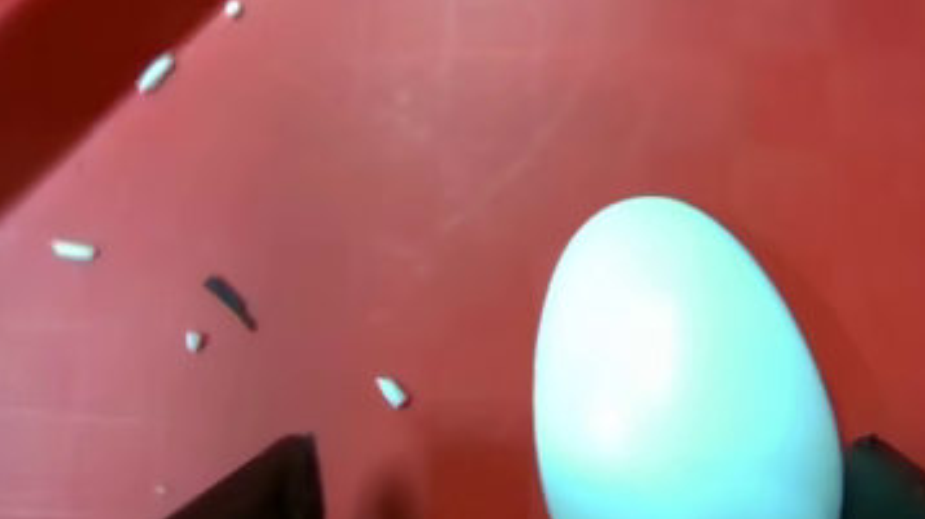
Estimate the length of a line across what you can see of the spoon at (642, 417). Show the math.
Real size ≈ 3.5 cm
Edges: (533, 417), (833, 417)
Apparent size = 833 − 533 = 300 px
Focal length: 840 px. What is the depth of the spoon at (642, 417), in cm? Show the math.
Depth = focal length × real size / apparent size = 840 × 3.5 / 300 = 9.8 cm
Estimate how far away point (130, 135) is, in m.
0.118
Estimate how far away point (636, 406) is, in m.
0.095
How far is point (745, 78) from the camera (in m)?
0.109
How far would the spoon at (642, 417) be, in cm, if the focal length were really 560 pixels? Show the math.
Depth = focal length × real size / apparent size = 560 × 3.5 / 300 = 6.5 cm
